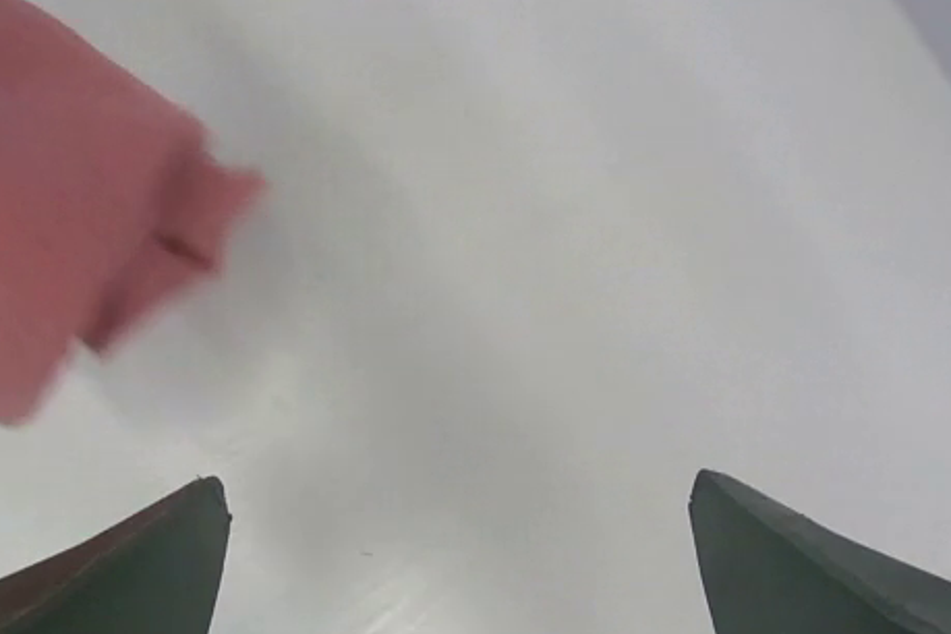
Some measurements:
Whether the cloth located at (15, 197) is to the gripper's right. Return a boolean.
False
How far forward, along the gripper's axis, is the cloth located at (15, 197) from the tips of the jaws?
10.0cm
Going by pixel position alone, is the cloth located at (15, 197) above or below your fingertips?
Above
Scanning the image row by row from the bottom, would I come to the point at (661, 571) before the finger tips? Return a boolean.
True
